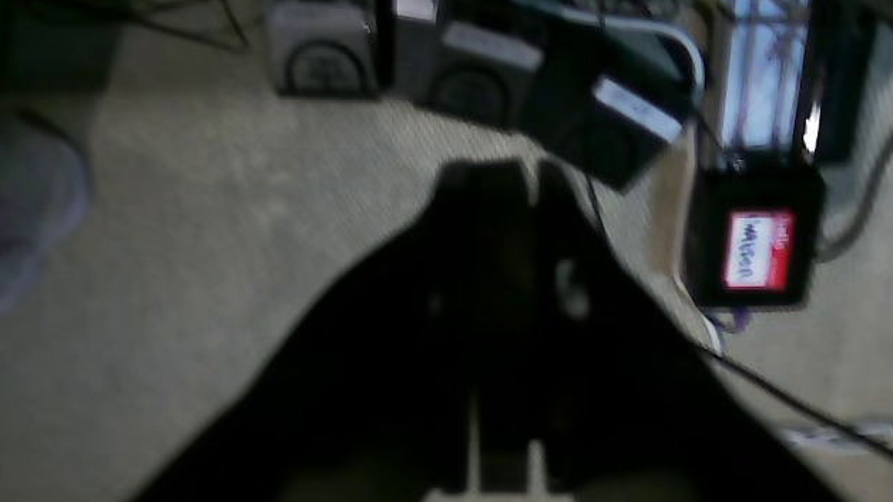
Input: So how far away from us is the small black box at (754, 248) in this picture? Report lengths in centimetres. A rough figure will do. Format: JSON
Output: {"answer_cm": 57}
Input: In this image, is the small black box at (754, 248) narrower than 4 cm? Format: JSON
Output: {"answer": false}
